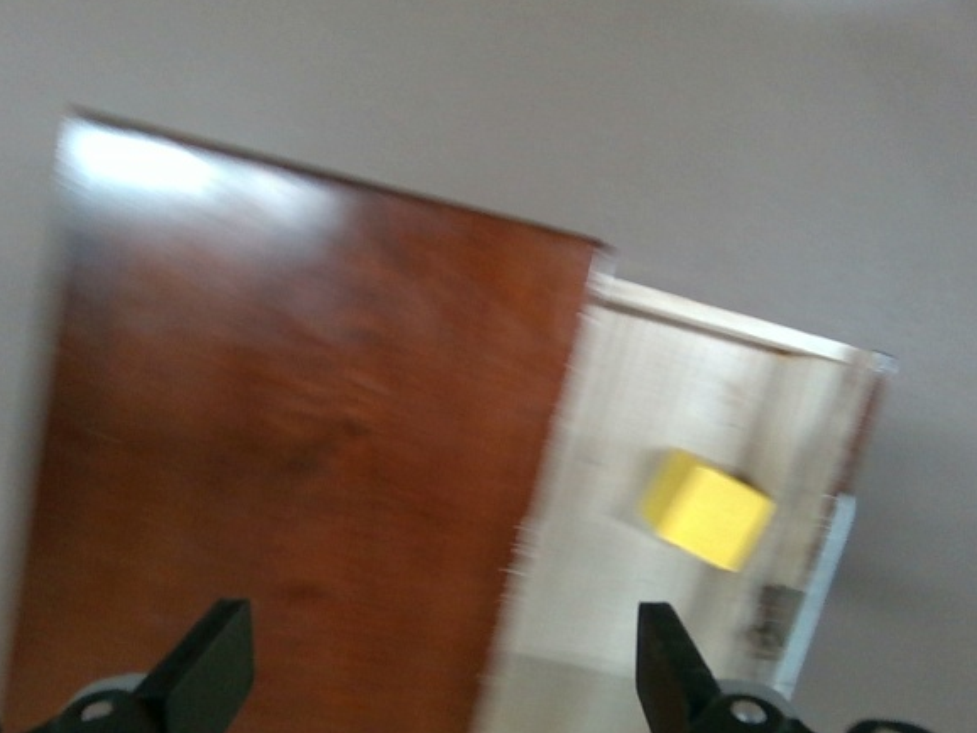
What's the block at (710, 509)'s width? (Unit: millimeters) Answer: 75 millimeters
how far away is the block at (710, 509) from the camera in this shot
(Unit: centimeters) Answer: 39.9 centimeters
